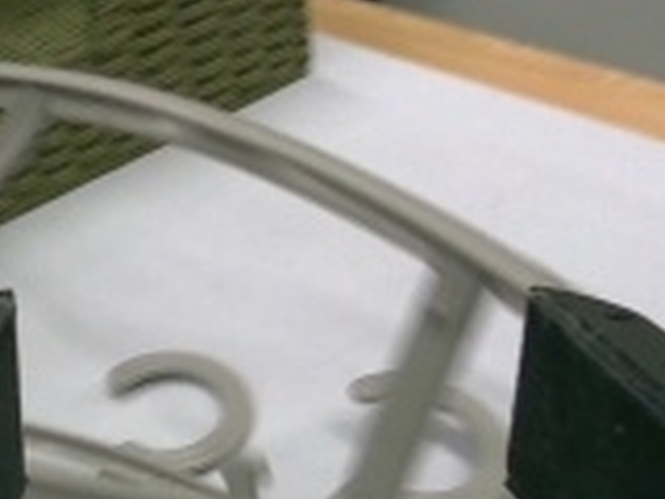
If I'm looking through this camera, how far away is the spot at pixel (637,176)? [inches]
18.1 in.
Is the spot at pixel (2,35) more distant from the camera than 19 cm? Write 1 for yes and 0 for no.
1
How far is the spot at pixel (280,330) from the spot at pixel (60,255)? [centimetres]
12.7 cm.
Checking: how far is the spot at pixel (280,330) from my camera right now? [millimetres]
378 mm.
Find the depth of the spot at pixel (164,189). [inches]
18.7 in.
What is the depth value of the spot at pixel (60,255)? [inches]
16.9 in.
